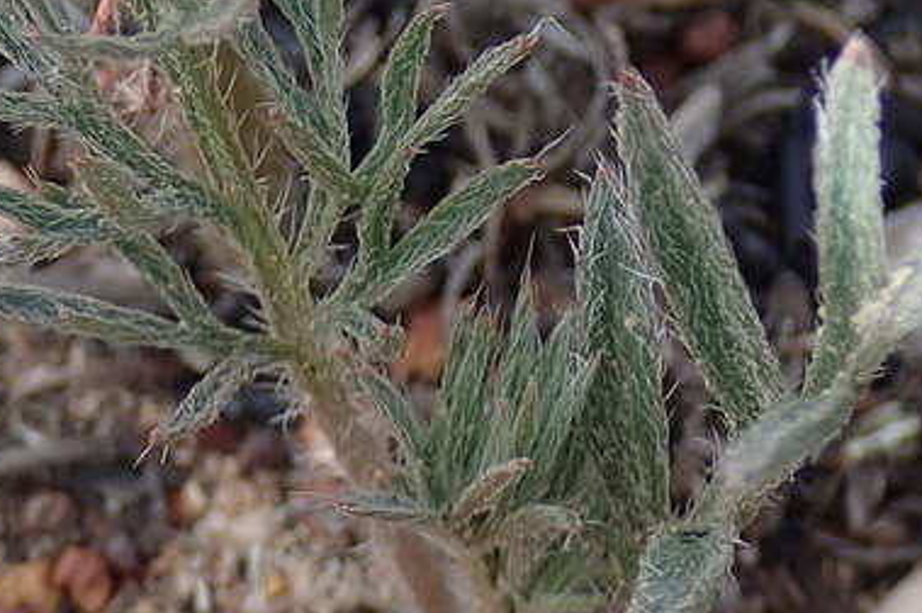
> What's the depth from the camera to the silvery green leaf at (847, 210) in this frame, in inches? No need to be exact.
7 in
